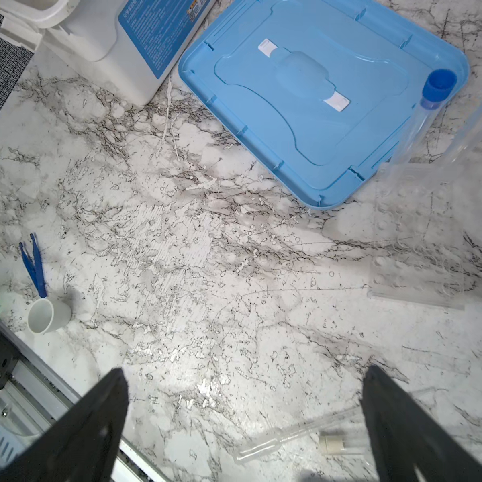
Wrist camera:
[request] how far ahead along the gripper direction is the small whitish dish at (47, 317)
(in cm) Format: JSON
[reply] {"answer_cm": 22.7}
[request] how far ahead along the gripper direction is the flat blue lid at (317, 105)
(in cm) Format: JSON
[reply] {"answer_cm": 32.4}
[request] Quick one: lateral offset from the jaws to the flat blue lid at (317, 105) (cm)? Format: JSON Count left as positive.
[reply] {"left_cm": -10.5}
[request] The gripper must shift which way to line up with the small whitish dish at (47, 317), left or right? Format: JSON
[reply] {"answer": "left"}
